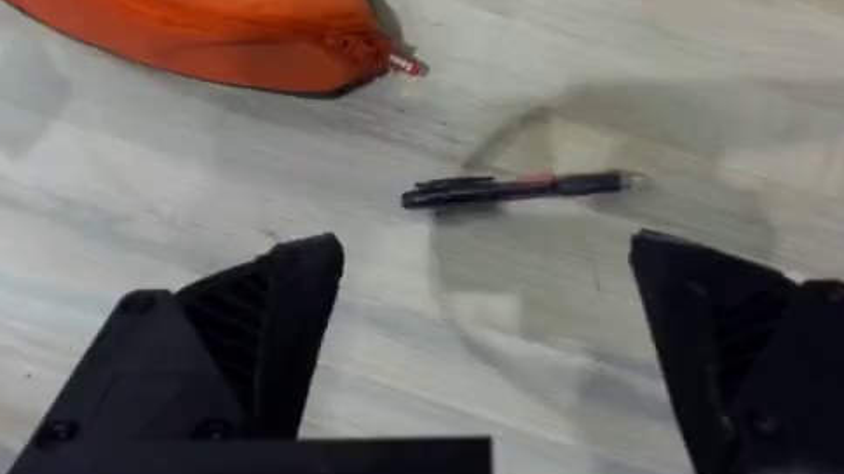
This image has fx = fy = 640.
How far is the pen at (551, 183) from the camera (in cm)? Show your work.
True size: about 13.8 cm
Opposite edges: (401, 196), (637, 176)
Size in the image = sqrt((637 - 401)^2 + (196 - 176)^2) = 237 px
Distance from the camera = focal length * true size / size in the image = 640 * 13.8 / 237 = 37.3 cm
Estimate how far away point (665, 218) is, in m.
0.370
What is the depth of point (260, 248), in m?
0.397
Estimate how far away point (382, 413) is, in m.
0.403
